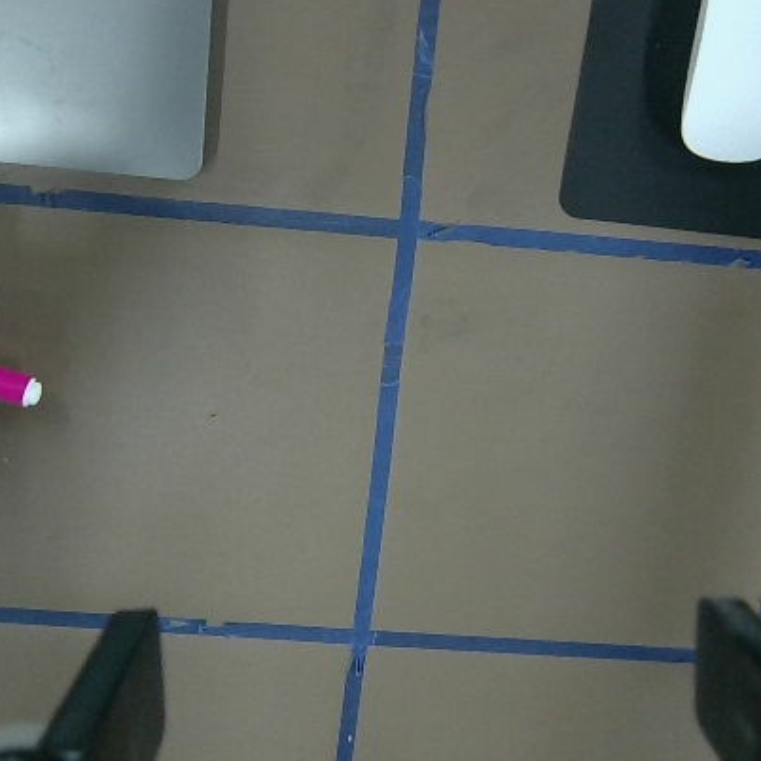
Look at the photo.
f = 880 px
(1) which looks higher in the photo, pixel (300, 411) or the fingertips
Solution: pixel (300, 411)
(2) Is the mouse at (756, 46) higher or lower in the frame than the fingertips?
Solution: higher
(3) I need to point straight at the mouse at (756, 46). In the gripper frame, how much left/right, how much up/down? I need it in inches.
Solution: right by 6.8 in; up by 6.1 in
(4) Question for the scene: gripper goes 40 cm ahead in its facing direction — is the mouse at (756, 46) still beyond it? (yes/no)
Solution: no
